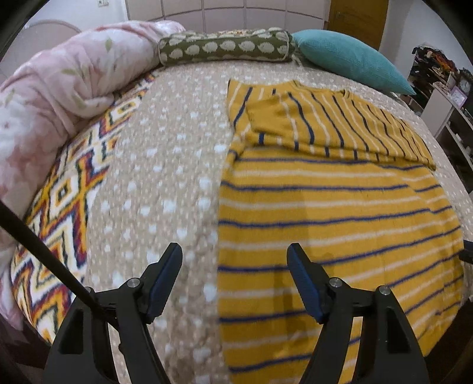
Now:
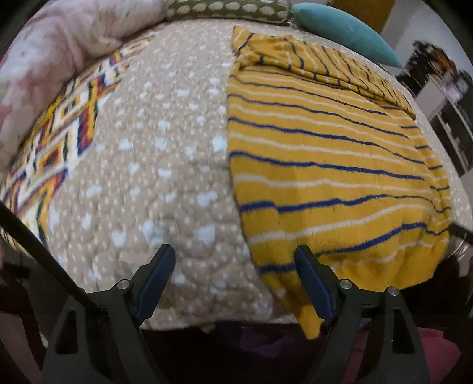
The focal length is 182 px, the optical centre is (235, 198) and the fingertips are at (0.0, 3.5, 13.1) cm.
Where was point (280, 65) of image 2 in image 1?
[284, 145]
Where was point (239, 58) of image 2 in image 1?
[234, 140]
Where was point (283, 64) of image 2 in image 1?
[288, 143]
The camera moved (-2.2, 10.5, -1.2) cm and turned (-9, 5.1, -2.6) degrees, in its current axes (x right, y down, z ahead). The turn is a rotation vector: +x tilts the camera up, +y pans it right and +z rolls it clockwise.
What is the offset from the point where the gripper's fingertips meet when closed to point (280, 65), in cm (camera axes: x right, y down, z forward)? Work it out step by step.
Same point in image 1: (284, 145)
Lens distortion: too large to triangulate
Estimated depth ≈ 21.4 cm
Right of the camera ≈ 6.8 cm
Down from the camera ≈ -20.0 cm
From the fingertips = (right, down, depth) - fingertips = (6.8, -20.0, 21.4) - (0.0, 3.5, 13.1) = (6.8, -23.5, 8.3) cm
If I closed now, would that point be between the fingertips? no
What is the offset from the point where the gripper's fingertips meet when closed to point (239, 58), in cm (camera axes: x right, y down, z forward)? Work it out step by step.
Same point in image 1: (234, 140)
Lens distortion: too large to triangulate
Estimated depth ≈ 21.2 cm
Right of the camera ≈ 0.7 cm
Down from the camera ≈ -20.9 cm
From the fingertips = (right, down, depth) - fingertips = (0.7, -20.9, 21.2) - (0.0, 3.5, 13.1) = (0.7, -24.4, 8.1) cm
If I closed now, would that point be between the fingertips? no
